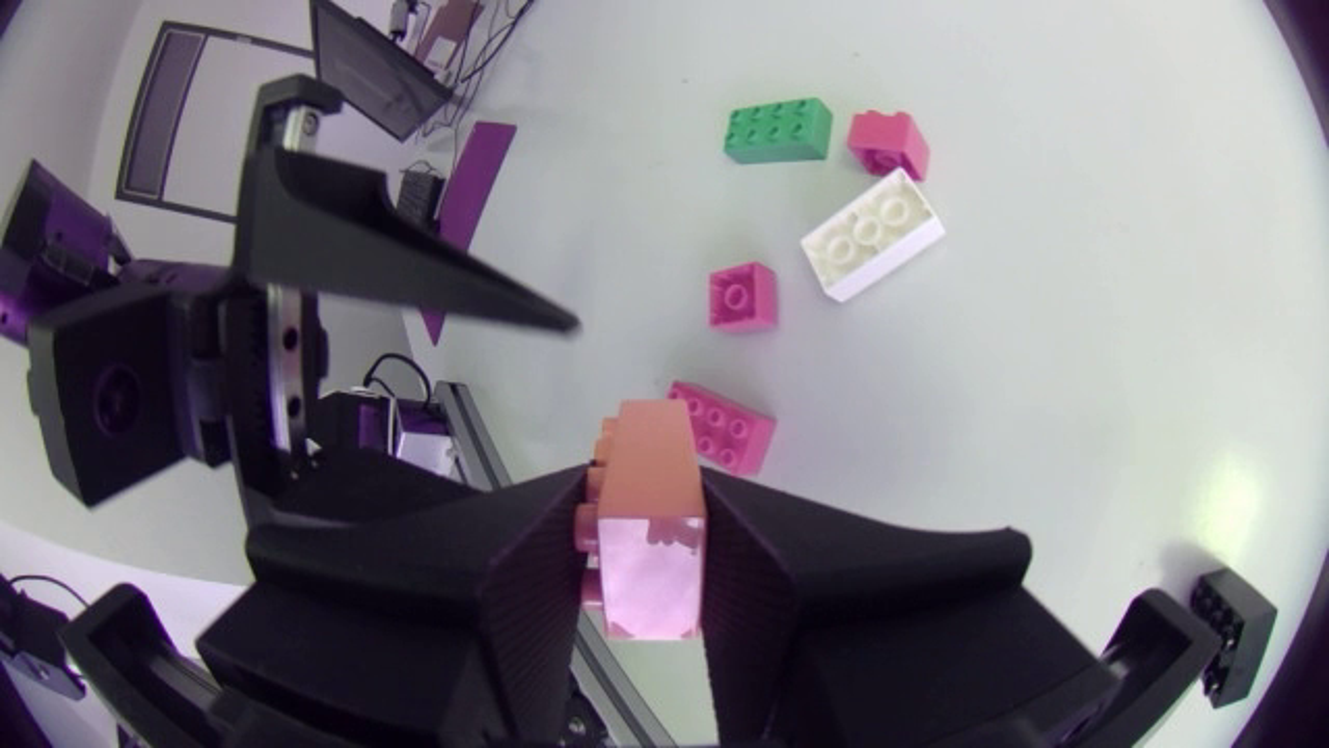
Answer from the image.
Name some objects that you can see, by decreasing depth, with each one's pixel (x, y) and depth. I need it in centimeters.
1. purple flat panel: [470, 183], 69.2 cm
2. green toy brick: [788, 131], 23.2 cm
3. white toy brick: [891, 223], 18.2 cm

